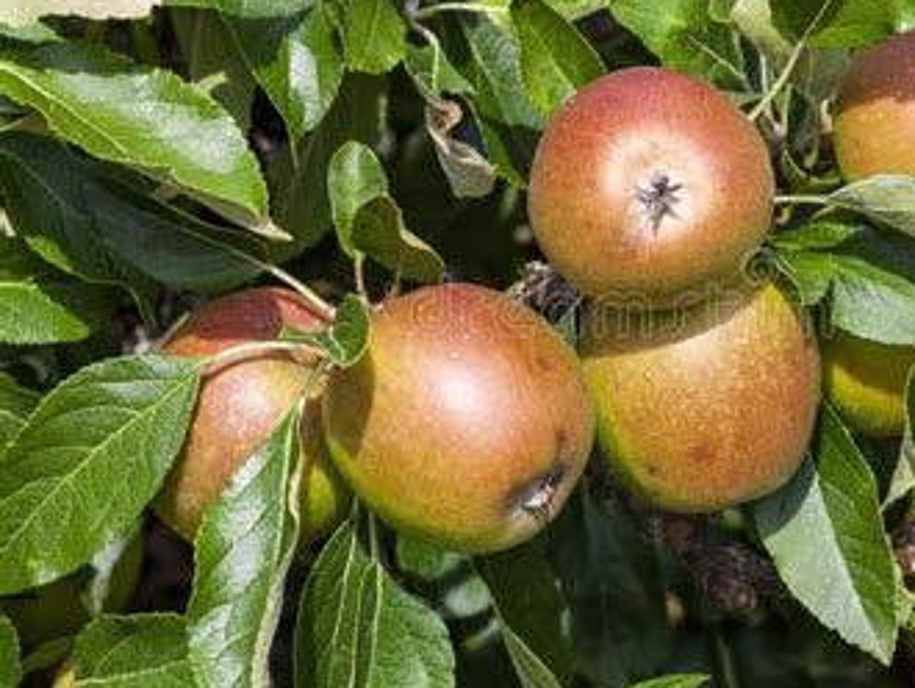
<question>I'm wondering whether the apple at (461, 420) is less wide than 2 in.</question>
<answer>No.</answer>
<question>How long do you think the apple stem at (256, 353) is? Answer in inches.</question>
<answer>In the real world, the longest dimension of the apple stem at (256, 353) is about 1.1 in.</answer>
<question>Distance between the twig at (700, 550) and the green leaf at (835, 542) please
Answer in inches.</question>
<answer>Straight-line distance, the twig at (700, 550) to the green leaf at (835, 542): 3.3 in.</answer>
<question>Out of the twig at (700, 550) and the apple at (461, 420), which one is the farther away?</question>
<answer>Looking at the twig at (700, 550) and the apple at (461, 420), the one further back is the twig.</answer>
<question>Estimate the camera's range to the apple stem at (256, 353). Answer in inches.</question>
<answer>The distance between the camera and the apple stem at (256, 353) comes out to 30.4 in.</answer>
